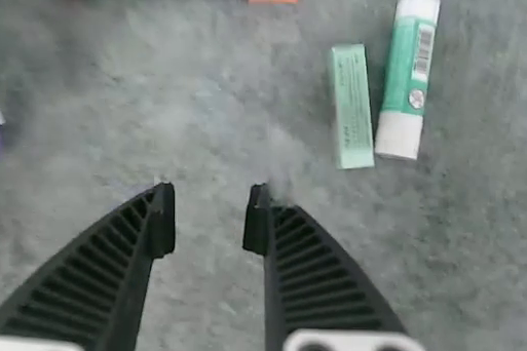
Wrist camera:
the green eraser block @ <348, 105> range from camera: 9.3 inches.
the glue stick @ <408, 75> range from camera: 9.0 inches.
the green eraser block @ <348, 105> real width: 0.7 inches.
